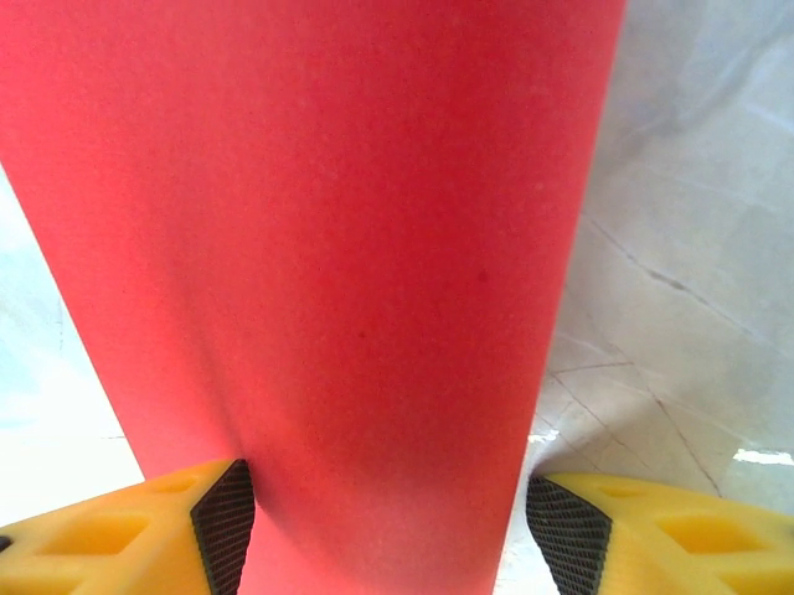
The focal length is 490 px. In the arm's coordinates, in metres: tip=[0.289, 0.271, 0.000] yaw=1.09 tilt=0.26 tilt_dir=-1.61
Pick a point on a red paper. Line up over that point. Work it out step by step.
Red paper: at (336, 274)
Where the gripper would land: (398, 483)
Gap right in the image ≈ -0.008 m
Gap up in the image ≈ 0.046 m
Image right, in the arm's axes = (cos(yaw), sin(yaw)) = (cos(1.09), sin(1.09)) = (0.462, 0.887)
Image up, in the arm's axes = (-sin(yaw), cos(yaw)) = (-0.887, 0.462)
Move = gap right × image right + gap up × image up = -0.008 × (0.462, 0.887) + 0.046 × (-0.887, 0.462) = (-0.044, 0.014) m
Goal = tip + move = (0.289, 0.271) + (-0.044, 0.014) = (0.245, 0.285) m
Length of the move = √((-0.044)² + 0.014²) = 0.046 m
Lined up before moving (within 0.02 m)? 0.046 ≥ 0.02, so no
